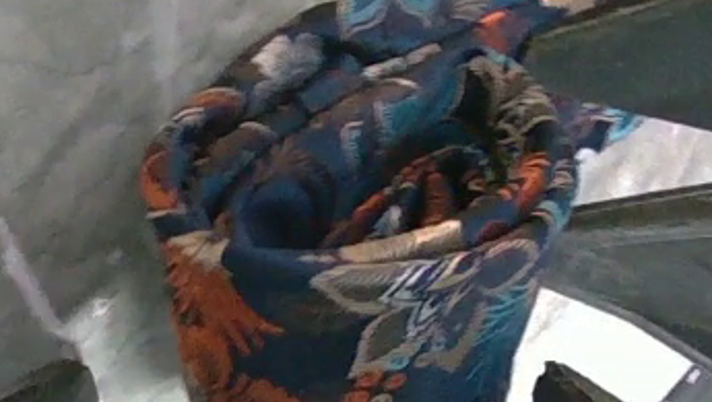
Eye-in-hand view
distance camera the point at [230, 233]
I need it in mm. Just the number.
118
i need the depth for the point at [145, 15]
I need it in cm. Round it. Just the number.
14
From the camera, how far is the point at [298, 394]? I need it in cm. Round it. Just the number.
11
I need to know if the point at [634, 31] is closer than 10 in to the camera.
Yes.
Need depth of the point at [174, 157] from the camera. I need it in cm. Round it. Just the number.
13
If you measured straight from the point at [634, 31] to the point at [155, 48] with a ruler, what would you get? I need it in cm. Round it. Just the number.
10
